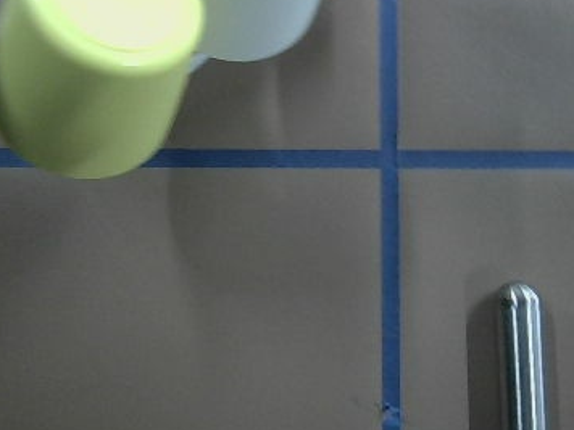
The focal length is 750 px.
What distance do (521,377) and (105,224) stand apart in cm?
22.5

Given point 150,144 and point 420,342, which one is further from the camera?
point 420,342

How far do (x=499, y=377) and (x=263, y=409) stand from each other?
12.2 cm

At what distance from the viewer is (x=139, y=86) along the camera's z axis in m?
0.248

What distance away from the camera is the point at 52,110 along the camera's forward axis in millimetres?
259

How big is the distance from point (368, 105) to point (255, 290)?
113mm

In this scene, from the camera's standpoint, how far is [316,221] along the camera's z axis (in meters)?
0.391

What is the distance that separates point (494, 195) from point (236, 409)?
0.575 feet

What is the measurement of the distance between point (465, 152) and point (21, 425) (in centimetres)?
26.7

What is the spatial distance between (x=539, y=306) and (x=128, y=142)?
223 millimetres

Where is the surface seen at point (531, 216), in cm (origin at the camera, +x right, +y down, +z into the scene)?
(13.0, 0.1, 39.1)

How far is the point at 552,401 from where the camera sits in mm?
391

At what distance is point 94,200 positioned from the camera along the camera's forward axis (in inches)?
15.38

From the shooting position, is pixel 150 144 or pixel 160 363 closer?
pixel 150 144

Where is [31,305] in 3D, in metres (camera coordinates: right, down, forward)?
(-0.128, 0.046, 0.390)

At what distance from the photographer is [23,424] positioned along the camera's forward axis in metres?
0.389

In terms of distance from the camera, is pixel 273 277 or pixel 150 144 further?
pixel 273 277

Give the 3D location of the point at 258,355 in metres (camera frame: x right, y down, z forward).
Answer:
(-0.014, 0.072, 0.390)

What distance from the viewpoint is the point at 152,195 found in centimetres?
39.1

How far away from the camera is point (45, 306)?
0.390 m

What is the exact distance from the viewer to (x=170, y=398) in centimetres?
39.0
